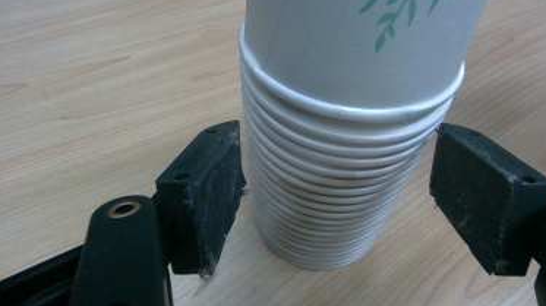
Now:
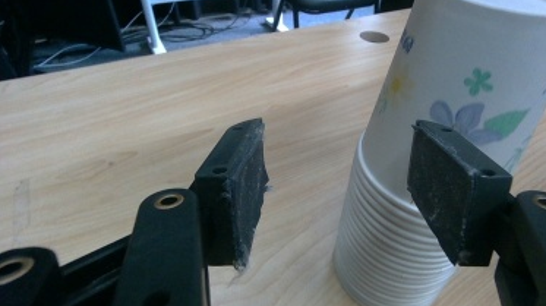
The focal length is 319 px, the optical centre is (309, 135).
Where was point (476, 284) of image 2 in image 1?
[422, 228]
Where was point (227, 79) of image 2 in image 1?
[156, 1]
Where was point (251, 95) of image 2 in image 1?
[182, 19]
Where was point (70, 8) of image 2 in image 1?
out of view
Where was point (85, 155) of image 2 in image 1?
out of view
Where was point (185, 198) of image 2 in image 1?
on the gripper
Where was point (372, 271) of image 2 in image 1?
[279, 216]
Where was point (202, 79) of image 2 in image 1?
[125, 1]
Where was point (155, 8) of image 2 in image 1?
out of view
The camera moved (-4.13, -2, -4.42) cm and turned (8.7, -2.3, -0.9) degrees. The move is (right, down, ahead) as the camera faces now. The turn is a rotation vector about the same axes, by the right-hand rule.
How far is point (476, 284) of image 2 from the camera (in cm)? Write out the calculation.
Same point in image 1: (422, 228)
Lens distortion: small
Without the rotation = (422, 228) rotated by (-8.7, 2.3, 0.9) degrees = (442, 287)
Shift in x = 442 - 476 = -34 px
Pixels from centre = 442 - 309 = 133 px
Depth = (focal length * move right - pixels from centre * move ahead) / shift = (319 * (-4.13) - 133 * (-4.42)) / (-34) = (-1317.47 - (-587.86)) / (-34) = -729.61 / (-34) = 21.5 cm
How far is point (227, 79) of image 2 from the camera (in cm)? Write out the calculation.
Same point in image 1: (156, 1)
Lens distortion: small
Without the rotation = (156, 1) rotated by (-8.7, 2.3, 0.9) degrees = (180, 55)
Shift in x = 180 - 227 = -47 px
Pixels from centre = 180 - 309 = -129 px
Depth = (focal length * move right - pixels from centre * move ahead) / shift = (319 * (-4.13) - (-129) * (-4.42)) / (-47) = (-1317.47 - 570.18) / (-47) = -1887.65 / (-47) = 40.2 cm
